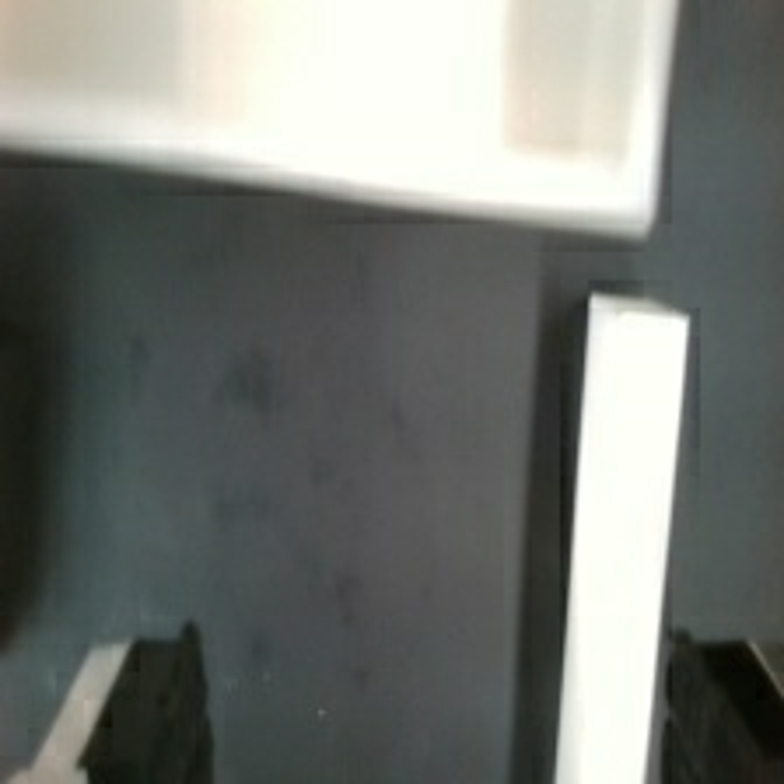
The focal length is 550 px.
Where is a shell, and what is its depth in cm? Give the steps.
Location: (624, 526)
Endpoints: (570, 536), (671, 544)
Size in the image = √((671 − 570)² + (544 − 536)²) = 101 px
Real size ≈ 3.5 cm
Depth = focal length × real size ÷ size in the image = 550 × 3.5 ÷ 101 = 19.1 cm
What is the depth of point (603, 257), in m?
0.200
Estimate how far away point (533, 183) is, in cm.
19.8
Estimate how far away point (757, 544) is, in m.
0.212
